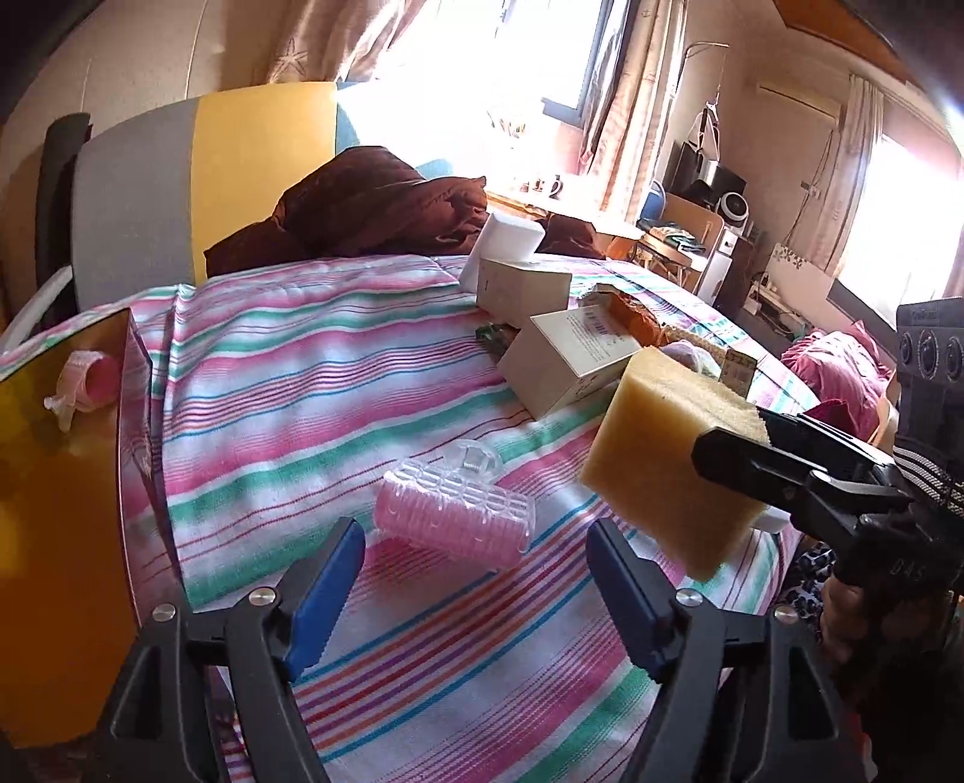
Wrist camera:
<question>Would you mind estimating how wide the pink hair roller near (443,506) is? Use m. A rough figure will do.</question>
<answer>I'd put it at 0.06 metres.</answer>
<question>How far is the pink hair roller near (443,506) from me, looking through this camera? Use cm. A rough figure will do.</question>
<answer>Maybe 14 centimetres.</answer>
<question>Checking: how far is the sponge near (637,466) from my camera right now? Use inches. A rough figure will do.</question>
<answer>Roughly 6 inches from the viewpoint.</answer>
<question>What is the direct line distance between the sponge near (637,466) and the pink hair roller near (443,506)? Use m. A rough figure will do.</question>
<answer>That's roughly 0.08 metres.</answer>
